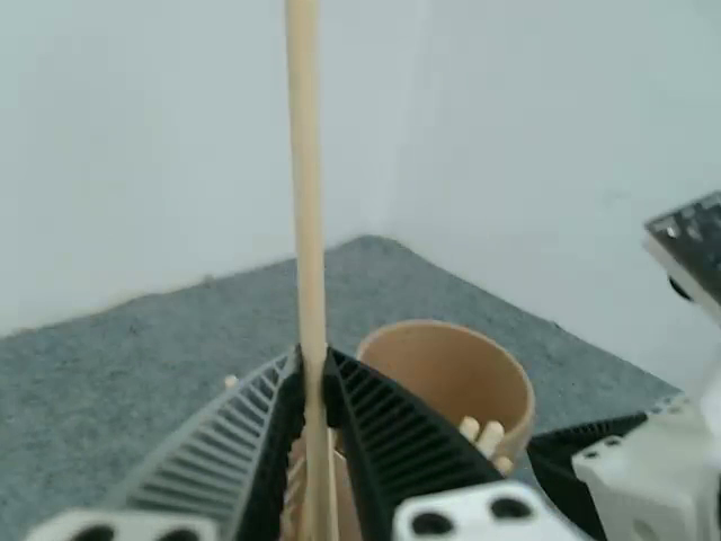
Distance of pixel (162,500) relative to pixel (498,43)?
[A] 65.6 centimetres
[B] 189.2 centimetres
[C] 111.4 centimetres
[D] 38.6 centimetres
A
does the camera sit more than 40 centimetres from pixel (498,43)
[A] No
[B] Yes
B
Find the distance between pixel (56,109) and the camera.
[A] 42.3 centimetres
[B] 81.3 centimetres
[C] 156.1 centimetres
A
Calculate the distance from pixel (632,197) to pixel (497,109).
[A] 9.3 centimetres
[B] 19.0 centimetres
B
What is the depth value of pixel (433,516)?
[A] 47.5 centimetres
[B] 7.3 centimetres
[C] 13.6 centimetres
[D] 25.4 centimetres
B
